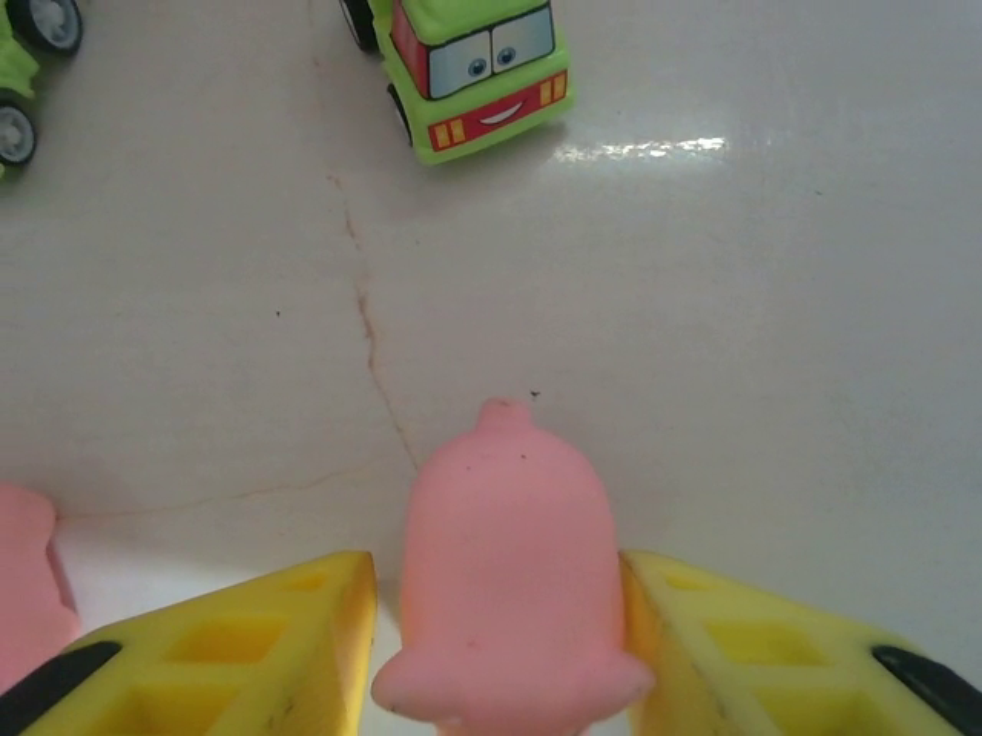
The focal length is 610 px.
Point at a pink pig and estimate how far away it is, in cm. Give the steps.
Pixel: (513, 598)
Edge pixels: (405, 553), (621, 597)
Size in the image = sqrt((621 - 405)**2 + (597 - 553)**2) = 220 px
Physical size ~ 2.9 cm
Distance from the camera = focal length * physical size / size in the image = 610 * 2.9 / 220 = 8.0 cm
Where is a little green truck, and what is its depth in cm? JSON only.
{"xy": [476, 68], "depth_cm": 9.1}
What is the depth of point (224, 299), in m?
0.106
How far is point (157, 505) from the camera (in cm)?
10.0
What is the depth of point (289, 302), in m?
0.106
